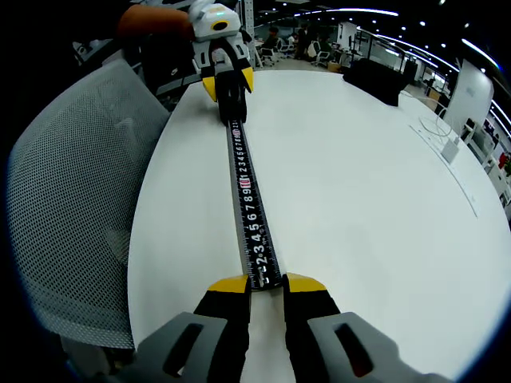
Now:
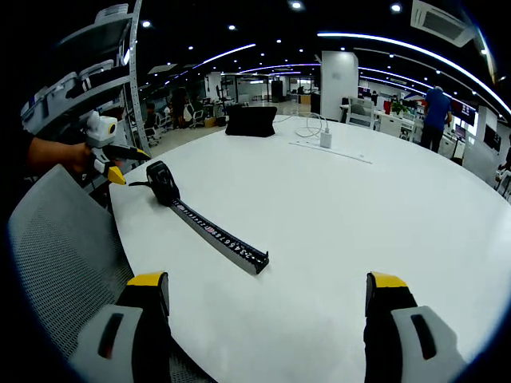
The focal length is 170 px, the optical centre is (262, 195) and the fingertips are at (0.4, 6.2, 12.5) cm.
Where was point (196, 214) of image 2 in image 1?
[246, 150]
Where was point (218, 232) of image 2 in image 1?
[251, 188]
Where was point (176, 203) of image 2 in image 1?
[236, 125]
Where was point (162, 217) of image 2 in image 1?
[212, 139]
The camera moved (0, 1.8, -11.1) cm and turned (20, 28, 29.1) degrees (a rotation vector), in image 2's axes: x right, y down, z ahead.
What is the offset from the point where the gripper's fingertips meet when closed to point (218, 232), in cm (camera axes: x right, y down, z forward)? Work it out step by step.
Same point in image 1: (251, 188)
Lens distortion: small
With the camera's turn undone = (251, 188) rotated by (-20, -28, -29.1) degrees = (172, 284)
Shift in y = 284 - 232 = 52 px
Pixels from centre = 284 - 195 = 89 px
Depth = (focal length * move down - pixels from centre * move ahead) / shift = (170 * 1.8 - 89 * (-11.1)) / 52 = (306 - (-987.9)) / 52 = 1293.9 / 52 = 24.9 cm
Right of the camera ~ -6.7 cm
Down from the camera ~ 5.6 cm
Offset = (right, down, depth) - fingertips = (-6.7, 5.6, 24.9) - (0.4, 6.2, 12.5) = (-7.1, -0.6, 12.4) cm
Would the fingertips close on that exact spot? no
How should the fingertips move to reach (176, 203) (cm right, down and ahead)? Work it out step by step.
Same point in image 1: (236, 125)
Lens distortion: too large to triangulate
Depth ~ 31.2 cm
Right of the camera ~ -17.2 cm
Down from the camera ~ 1.4 cm
Offset = (right, down, depth) - fingertips = (-17.2, 1.4, 31.2) - (0.4, 6.2, 12.5) = (-17.6, -4.8, 18.7) cm
Would the fingertips close on that exact spot? no
